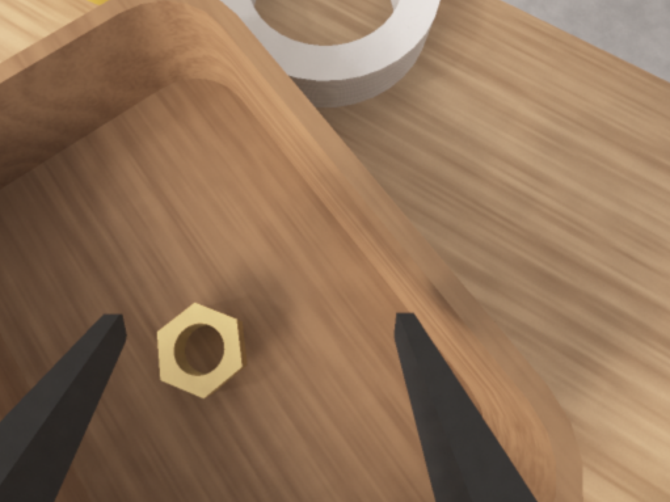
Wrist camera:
**Question:** What's the straight distance from the bin located at (157, 219) over to the nut located at (177, 357)? A rough figure will do. Don't use digits.
**Answer:** Seven centimetres

**Question:** Report the point-to-point distance between the point at (333, 353) and the point at (623, 418). A rough figure will do. Don't use digits.
**Answer:** Twelve centimetres

**Question:** Let me know the depth of the point at (253, 438). A rough figure will do. Don't use digits.
**Answer:** Nineteen centimetres

**Question:** Find the depth of the nut located at (177, 357). A rough figure will do. Don't use digits.
**Answer:** Eighteen centimetres

**Question:** How far does the point at (333, 353) lie from the point of view of this shot? A rough figure will do. Don't use digits.
**Answer:** Twenty centimetres

